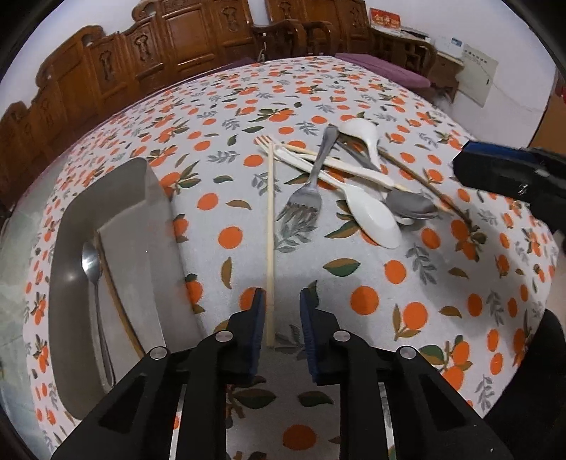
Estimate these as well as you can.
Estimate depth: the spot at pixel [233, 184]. 20.5 cm
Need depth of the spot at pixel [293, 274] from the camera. 15.5 cm
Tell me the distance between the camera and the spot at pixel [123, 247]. 17.3 cm
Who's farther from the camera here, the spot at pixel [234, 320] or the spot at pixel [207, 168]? the spot at pixel [207, 168]
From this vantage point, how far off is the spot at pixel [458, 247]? 15.4 cm
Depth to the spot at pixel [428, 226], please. 16.7 cm
